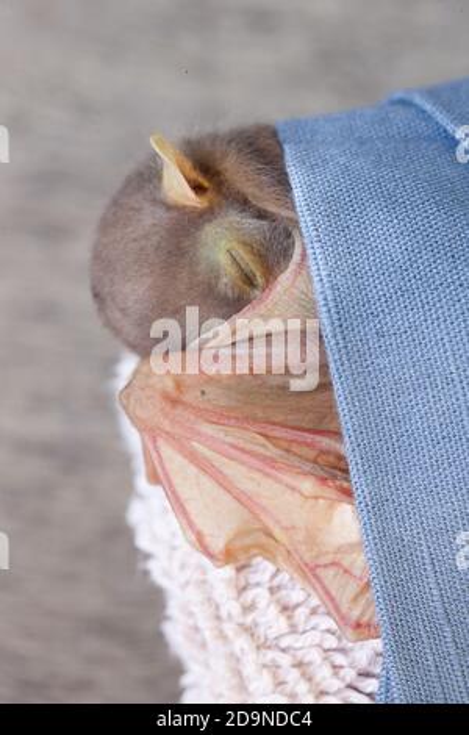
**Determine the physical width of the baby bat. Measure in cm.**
Approx. 2.5 cm

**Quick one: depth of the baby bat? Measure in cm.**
Approx. 18.1 cm

